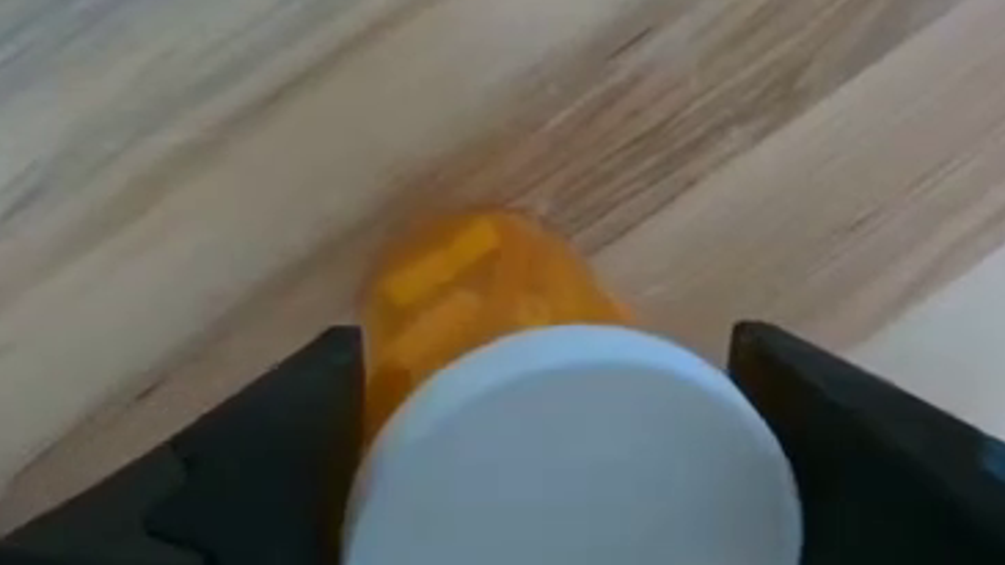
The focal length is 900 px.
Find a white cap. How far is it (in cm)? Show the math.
Position in the image: (574, 538)
Edge pixels: (351, 512), (797, 512)
Size in the image = 797 - 351 = 446 px
Actual size ≈ 4.0 cm
Distance from the camera = focal length × actual size / size in the image = 900 × 4.0 / 446 = 8.1 cm
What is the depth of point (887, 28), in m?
0.144
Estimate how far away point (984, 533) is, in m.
0.060
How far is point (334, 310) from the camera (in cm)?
14.2
